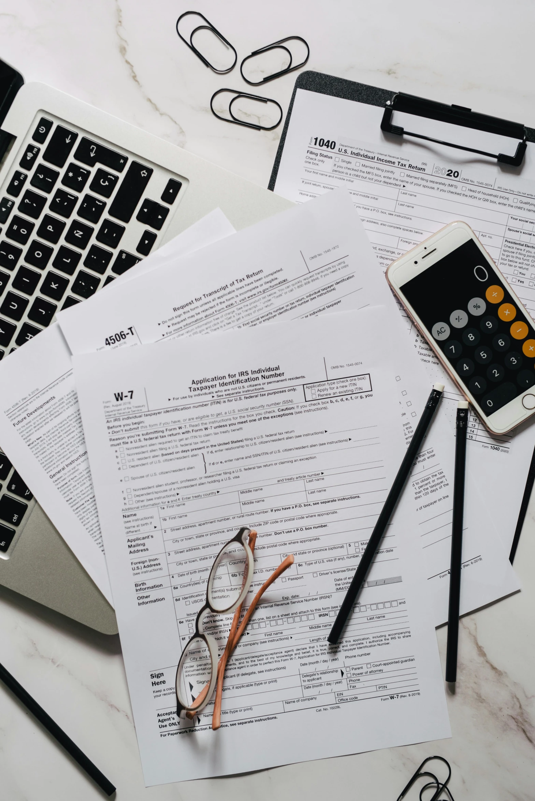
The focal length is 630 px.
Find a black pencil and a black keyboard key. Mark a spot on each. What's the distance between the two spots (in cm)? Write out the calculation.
Black pencil: at (456, 540), depth ≈ 42.5 cm
Black keyboard key: at (130, 191), depth ≈ 40.9 cm
Difference across the image ≈ 31.7 cm
Depth difference = 42.5 - 40.9 = 1.6 cm
Straight-line distance = sqrt(difference across the image^2 + depth difference^2) = sqrt(31.7^2 + 1.6^2) = 31.7 cm
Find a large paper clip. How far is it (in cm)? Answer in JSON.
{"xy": [240, 121], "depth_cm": 44.4}
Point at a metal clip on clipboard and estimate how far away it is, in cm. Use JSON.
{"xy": [456, 119], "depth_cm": 43.3}
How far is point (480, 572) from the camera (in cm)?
43.5
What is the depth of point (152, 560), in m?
0.42
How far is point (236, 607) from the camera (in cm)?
41.3
